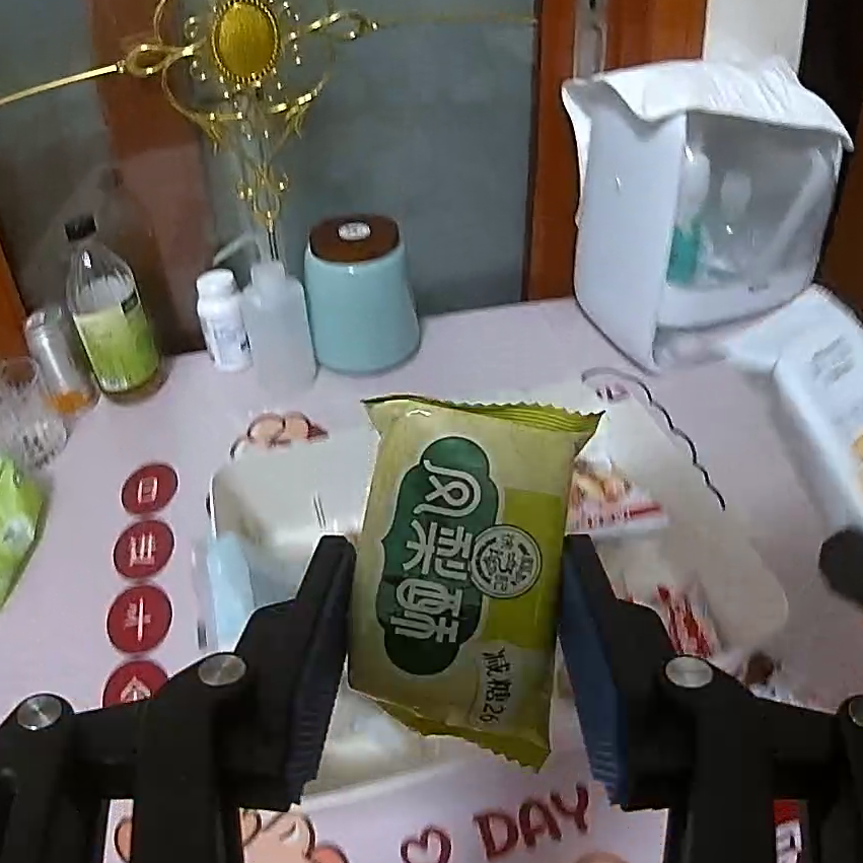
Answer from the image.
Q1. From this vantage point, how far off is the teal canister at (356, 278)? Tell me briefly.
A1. Roughly 556mm from the viewpoint.

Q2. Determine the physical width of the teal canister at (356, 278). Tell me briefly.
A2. Maybe 97mm.

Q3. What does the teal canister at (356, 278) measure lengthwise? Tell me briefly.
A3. Estimated 156mm.

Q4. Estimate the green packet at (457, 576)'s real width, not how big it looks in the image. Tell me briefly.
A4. The green packet at (457, 576): about 34mm.

